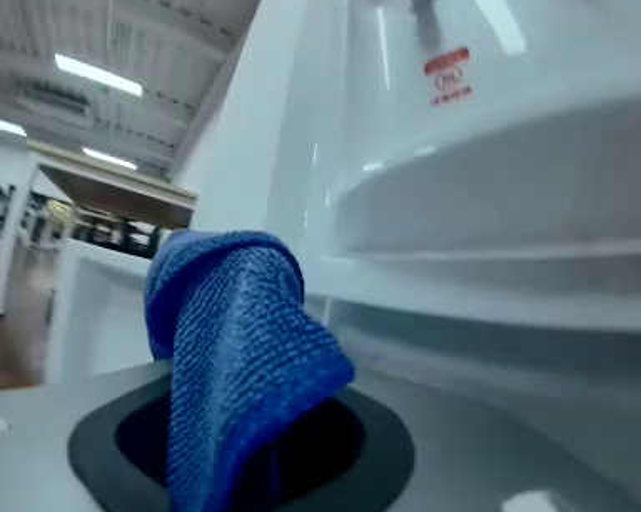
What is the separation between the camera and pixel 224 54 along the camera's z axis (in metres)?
2.037

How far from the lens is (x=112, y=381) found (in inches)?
2.24

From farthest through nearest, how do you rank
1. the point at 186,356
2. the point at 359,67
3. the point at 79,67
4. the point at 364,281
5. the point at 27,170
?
the point at 79,67
the point at 27,170
the point at 359,67
the point at 364,281
the point at 186,356

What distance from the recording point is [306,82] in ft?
1.275

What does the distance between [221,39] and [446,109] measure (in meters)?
3.022

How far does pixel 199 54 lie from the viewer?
215.2cm

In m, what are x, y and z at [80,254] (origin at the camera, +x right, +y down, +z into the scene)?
(-0.198, 0.003, 0.154)

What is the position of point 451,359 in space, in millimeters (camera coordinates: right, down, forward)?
(70, 54, 131)

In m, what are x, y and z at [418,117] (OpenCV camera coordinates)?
(0.068, -0.088, 0.156)

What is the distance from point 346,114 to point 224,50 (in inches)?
114.02

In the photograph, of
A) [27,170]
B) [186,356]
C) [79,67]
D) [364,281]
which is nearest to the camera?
[186,356]

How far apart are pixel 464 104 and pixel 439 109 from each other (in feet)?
0.054

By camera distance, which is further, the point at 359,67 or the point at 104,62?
the point at 104,62

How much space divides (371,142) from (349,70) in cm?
7.6

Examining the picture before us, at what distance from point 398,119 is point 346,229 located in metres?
0.092

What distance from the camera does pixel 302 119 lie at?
1.223 feet

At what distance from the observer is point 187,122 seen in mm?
3164

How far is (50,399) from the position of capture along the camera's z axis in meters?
0.040

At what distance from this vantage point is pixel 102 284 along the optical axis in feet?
0.574

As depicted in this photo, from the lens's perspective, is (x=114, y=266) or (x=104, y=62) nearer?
(x=114, y=266)

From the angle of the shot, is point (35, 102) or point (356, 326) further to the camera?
point (35, 102)

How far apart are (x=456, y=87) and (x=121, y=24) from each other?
346.6cm

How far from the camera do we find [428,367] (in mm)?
139
